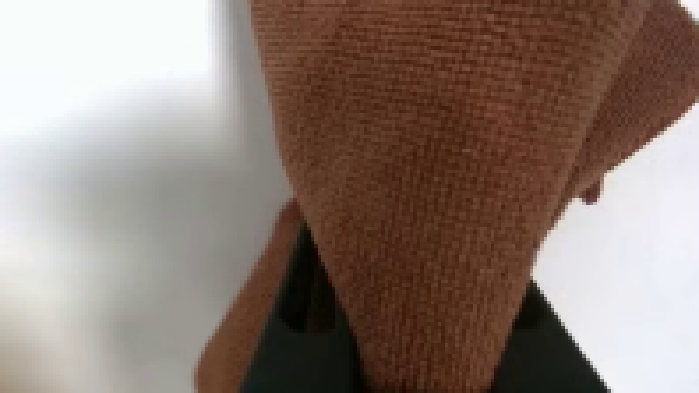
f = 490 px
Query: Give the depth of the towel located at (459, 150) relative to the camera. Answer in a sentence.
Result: The camera is 2.5 inches from the towel located at (459, 150).
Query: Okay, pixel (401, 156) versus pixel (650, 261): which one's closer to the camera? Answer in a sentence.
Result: I'd say pixel (401, 156).
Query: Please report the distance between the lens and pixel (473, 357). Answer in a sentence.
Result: I'd estimate 2.6 inches.
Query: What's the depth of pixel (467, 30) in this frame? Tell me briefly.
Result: Estimated at 2.5 inches.
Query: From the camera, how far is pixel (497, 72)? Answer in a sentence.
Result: It's roughly 2.5 inches from the lens.
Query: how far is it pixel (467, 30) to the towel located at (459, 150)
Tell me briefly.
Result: Roughly 0.6 inches in a straight line.
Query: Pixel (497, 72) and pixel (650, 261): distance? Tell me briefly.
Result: Estimated: 4.5 inches.
